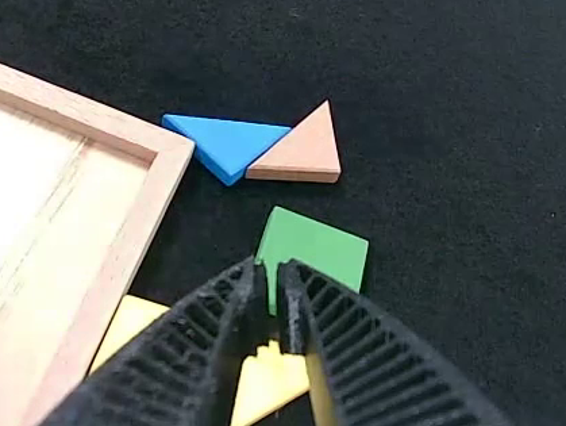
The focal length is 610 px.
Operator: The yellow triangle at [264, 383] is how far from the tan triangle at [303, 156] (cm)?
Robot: 7.7
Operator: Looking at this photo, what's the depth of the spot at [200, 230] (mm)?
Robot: 200
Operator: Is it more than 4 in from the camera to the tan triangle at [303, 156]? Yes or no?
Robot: yes
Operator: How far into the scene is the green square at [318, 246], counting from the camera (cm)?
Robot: 19.7
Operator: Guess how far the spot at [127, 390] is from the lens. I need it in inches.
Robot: 3.9
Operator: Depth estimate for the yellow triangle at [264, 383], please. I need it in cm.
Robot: 18.2
